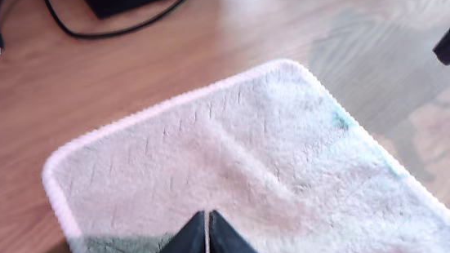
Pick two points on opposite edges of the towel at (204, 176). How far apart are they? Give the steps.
Actual size: about 31.5 cm
Edge pixels: (43, 169), (423, 187)
Apparent size = sqrt((423 - 43)^2 + (187 - 169)^2) = 380 px
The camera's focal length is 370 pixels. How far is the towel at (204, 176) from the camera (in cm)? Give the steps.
Distance from the camera = focal length * actual size / apparent size = 370 * 31.5 / 380 = 30.7 cm
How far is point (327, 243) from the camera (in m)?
0.272
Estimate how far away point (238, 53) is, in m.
0.389
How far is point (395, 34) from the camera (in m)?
0.427
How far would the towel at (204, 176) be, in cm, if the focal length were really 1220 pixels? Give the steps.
Distance from the camera = focal length * actual size / apparent size = 1220 * 31.5 / 380 = 101.1 cm
